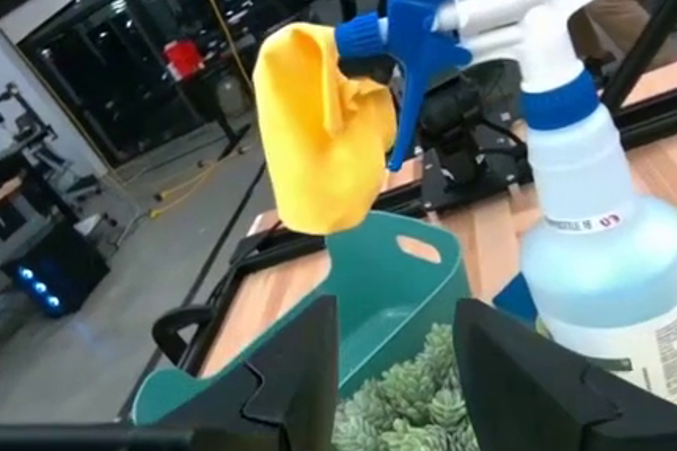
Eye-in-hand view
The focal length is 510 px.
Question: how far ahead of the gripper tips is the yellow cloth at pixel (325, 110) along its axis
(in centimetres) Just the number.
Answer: 23.0

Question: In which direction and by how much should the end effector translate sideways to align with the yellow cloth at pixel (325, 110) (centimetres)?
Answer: left 2.9

